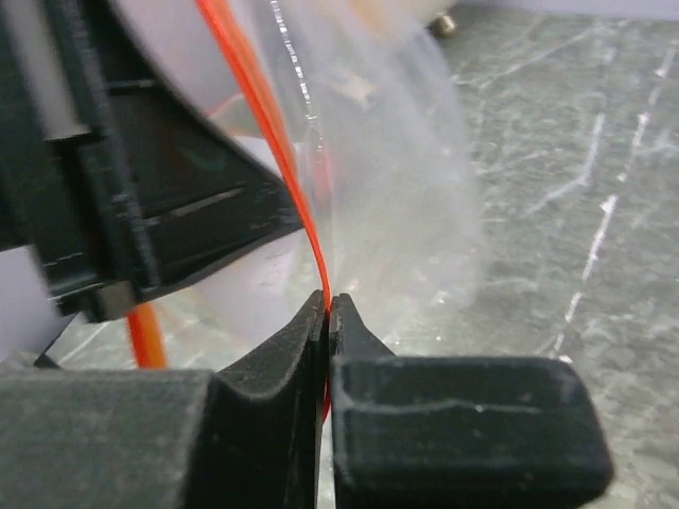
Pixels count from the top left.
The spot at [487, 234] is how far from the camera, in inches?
approximately 16.6 in
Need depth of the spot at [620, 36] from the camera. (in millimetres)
approximately 504 mm
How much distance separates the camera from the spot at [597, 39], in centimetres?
approximately 51.0 cm
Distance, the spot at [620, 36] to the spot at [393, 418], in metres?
approximately 0.638 m
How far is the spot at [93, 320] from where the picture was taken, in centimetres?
approximately 10.4 cm
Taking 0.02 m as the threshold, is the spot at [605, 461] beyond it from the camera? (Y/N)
Y
